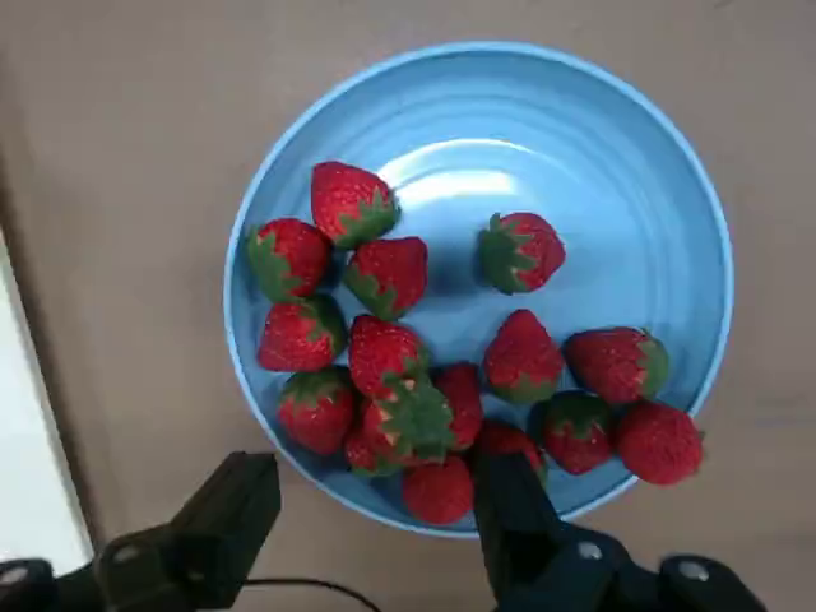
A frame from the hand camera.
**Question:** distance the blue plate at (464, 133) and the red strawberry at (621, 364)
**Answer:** ~11 cm

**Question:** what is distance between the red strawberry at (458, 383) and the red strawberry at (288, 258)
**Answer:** ~8 cm

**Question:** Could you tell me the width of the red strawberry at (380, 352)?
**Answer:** ~3 cm

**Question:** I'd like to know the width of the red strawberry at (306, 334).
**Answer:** ~3 cm

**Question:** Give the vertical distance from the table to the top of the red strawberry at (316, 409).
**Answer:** ~3 cm

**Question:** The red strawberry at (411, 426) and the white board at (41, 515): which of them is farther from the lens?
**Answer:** the white board

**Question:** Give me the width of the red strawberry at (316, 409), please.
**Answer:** ~3 cm

